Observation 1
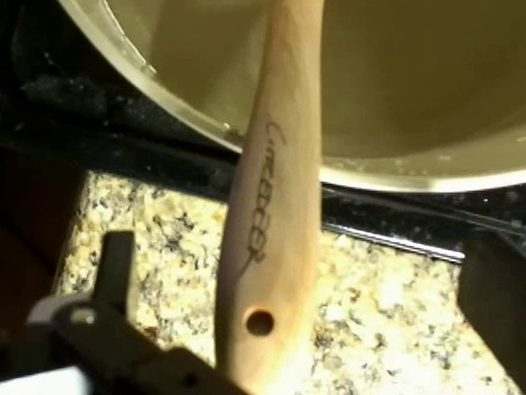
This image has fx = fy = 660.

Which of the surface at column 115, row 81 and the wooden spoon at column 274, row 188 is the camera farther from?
The surface at column 115, row 81.
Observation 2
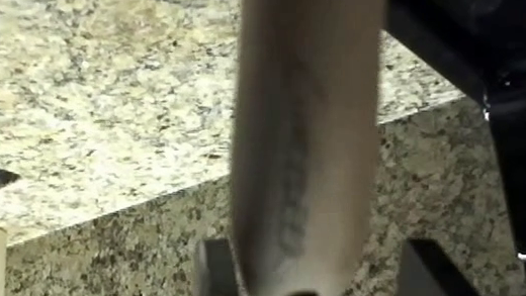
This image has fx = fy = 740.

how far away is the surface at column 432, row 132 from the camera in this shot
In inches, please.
22.6 inches.
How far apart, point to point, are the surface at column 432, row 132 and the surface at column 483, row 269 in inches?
4.4 inches.
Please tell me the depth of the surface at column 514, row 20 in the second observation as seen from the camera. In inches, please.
14.4 inches.
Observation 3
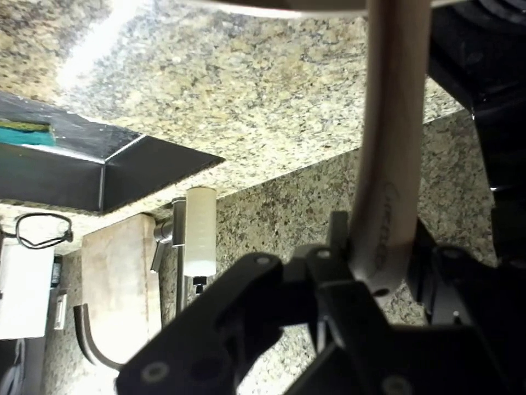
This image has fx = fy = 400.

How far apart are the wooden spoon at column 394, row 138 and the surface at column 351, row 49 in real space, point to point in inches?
12.7 inches.
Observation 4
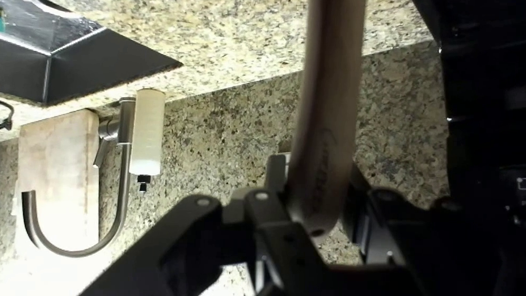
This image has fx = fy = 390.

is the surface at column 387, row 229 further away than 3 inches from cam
Yes.
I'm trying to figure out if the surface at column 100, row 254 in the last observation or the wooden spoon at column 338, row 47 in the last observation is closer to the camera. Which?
The wooden spoon at column 338, row 47 in the last observation.
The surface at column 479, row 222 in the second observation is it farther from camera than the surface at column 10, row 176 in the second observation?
No.
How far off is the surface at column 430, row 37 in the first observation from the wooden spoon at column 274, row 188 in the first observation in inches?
6.8 inches.
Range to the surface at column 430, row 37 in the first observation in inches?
11.7 inches.
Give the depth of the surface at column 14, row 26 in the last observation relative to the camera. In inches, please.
34.3 inches.
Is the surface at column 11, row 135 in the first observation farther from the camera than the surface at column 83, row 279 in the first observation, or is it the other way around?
The surface at column 83, row 279 in the first observation.
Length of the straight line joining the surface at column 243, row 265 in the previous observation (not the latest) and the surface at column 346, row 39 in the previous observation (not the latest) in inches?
13.7 inches.
